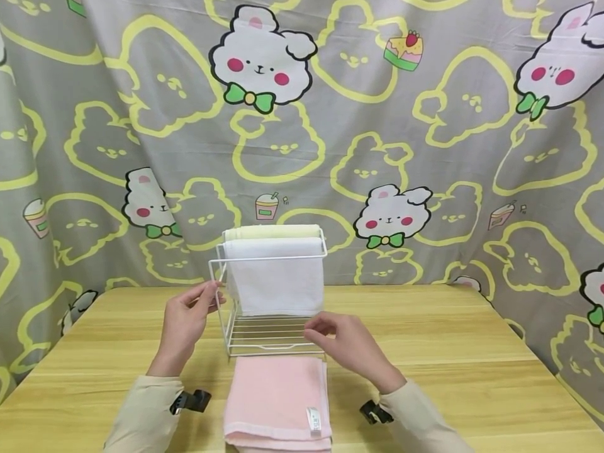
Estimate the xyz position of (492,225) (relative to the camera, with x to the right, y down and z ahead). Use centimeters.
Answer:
(44.3, -0.3, 66.0)

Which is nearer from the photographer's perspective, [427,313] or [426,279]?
[427,313]

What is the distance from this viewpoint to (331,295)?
797 millimetres

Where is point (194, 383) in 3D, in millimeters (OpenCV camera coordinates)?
(-194, 317, 538)

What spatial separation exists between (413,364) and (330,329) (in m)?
0.232

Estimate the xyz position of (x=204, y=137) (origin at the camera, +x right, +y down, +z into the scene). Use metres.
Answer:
(-0.205, -0.208, 0.626)

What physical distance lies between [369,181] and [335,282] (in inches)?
12.69

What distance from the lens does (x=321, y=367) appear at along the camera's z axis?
548mm

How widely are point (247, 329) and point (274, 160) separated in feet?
1.391

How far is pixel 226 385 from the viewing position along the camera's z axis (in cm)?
53.3

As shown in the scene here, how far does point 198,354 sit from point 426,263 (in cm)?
61.0

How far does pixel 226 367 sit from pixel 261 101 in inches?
23.34

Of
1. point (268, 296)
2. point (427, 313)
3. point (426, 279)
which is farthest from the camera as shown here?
point (426, 279)

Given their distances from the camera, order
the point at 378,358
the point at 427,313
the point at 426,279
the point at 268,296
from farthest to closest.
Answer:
the point at 426,279 > the point at 427,313 > the point at 268,296 > the point at 378,358

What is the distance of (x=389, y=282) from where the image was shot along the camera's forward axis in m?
0.813

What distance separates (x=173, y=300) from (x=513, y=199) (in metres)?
0.714

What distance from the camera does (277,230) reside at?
0.555 m

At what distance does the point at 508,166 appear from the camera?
59.4cm

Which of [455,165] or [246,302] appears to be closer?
[246,302]

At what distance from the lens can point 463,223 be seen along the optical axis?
738 millimetres

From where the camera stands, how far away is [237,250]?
0.515m

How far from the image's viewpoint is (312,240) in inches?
20.58

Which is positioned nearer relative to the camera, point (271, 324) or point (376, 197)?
point (271, 324)
